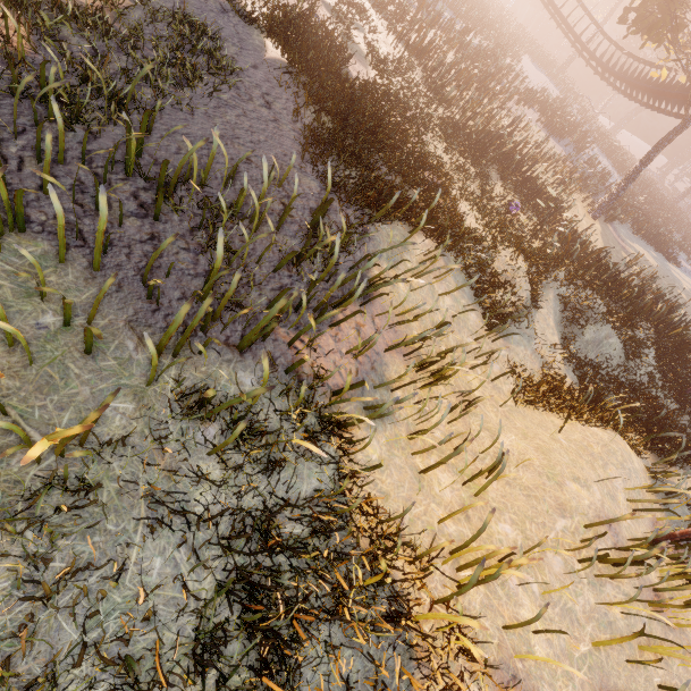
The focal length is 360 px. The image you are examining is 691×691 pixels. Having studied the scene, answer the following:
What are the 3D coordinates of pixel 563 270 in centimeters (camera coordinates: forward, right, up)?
(1373, 814, 280)

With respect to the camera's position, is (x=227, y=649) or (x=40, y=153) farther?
(x=40, y=153)

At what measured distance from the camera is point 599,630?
5.88 m

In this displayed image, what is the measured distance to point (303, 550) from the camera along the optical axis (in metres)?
3.99

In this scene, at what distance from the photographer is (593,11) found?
2655 inches

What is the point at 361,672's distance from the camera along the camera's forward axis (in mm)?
4036

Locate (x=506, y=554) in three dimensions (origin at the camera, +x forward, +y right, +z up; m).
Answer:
(5.85, 2.57, -3.33)

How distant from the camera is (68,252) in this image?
13.6ft

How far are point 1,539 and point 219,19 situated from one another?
1136 cm

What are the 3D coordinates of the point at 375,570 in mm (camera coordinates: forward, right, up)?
(4722, 380, -2916)

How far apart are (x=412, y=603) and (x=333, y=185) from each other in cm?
761

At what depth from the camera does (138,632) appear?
2933mm

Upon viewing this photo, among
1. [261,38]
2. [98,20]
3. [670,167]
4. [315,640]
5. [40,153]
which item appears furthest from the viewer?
[670,167]

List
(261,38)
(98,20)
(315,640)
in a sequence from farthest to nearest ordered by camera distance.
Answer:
1. (261,38)
2. (98,20)
3. (315,640)

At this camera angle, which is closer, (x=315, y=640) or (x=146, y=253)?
(x=315, y=640)

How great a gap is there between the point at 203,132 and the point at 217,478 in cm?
608

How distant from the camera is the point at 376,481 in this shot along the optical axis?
18.0 ft

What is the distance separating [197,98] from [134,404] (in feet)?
20.7

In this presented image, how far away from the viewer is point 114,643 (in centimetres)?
282

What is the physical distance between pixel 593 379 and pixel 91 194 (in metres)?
15.3

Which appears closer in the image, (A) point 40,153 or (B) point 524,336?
(A) point 40,153

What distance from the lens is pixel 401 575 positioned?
483cm

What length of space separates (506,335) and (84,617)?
10.1 metres
